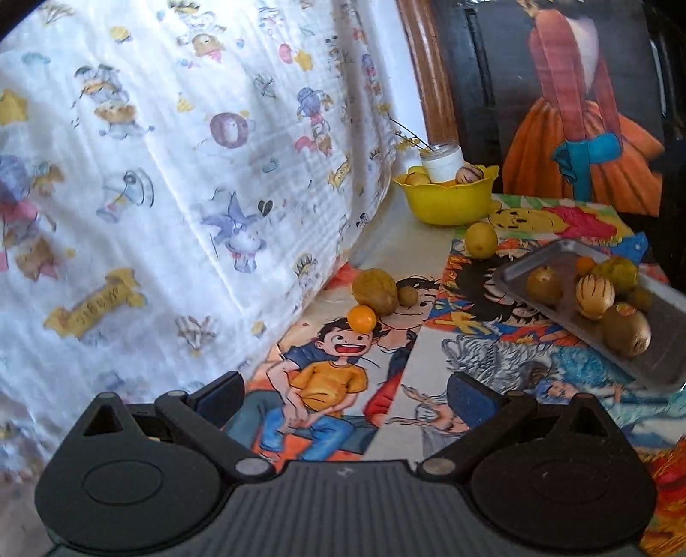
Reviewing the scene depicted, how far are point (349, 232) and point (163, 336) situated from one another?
31.3 centimetres

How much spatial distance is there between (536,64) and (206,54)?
2.903 feet

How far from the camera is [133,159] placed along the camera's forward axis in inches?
6.40

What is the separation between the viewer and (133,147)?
16.1cm

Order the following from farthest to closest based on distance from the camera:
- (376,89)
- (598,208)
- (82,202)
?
(598,208) > (376,89) > (82,202)

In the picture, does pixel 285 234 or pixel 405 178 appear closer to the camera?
pixel 285 234

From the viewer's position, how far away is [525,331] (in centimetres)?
31.1

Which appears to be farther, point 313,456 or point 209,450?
point 313,456

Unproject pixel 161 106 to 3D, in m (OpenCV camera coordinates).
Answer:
(-0.134, -0.139, 0.171)

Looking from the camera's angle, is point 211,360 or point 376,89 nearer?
point 211,360

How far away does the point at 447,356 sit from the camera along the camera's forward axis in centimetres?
30.3

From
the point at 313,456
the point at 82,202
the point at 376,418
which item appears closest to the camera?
the point at 82,202

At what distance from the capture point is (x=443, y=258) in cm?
49.4

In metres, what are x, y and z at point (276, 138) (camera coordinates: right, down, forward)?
(-0.064, -0.147, 0.263)

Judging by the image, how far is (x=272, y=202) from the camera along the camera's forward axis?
0.269 meters

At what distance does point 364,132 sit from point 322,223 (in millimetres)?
242

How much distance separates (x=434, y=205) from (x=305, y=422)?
447 millimetres

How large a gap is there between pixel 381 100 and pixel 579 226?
45.6cm

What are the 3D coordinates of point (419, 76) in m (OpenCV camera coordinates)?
(0.169, -0.504, 0.583)

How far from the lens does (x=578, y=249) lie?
16.02 inches

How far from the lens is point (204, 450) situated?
2.46 inches

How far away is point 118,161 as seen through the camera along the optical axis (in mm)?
154

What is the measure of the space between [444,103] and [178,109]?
62.5 cm
